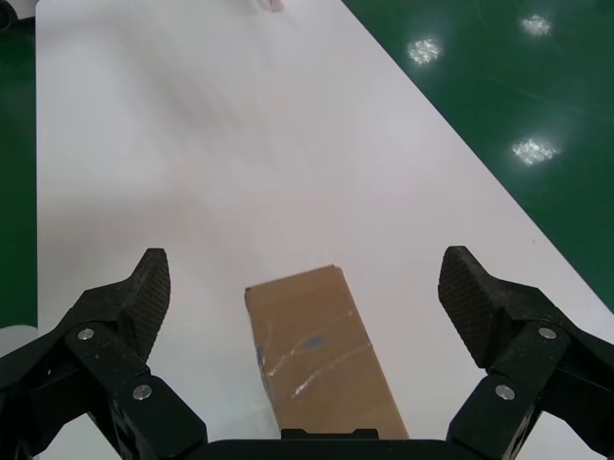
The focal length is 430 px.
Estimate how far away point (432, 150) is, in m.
0.57
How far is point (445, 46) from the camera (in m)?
1.76
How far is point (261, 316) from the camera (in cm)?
20.2
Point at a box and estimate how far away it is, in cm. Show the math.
Pixel: (324, 382)
Opposite edges: (264, 385), (372, 346)
Span in the image = sqrt((372 - 264)**2 + (385 - 346)**2) = 115 px
True span ~ 5.1 cm
Distance = focal length * true span / span in the image = 430 * 5.1 / 115 = 19.1 cm
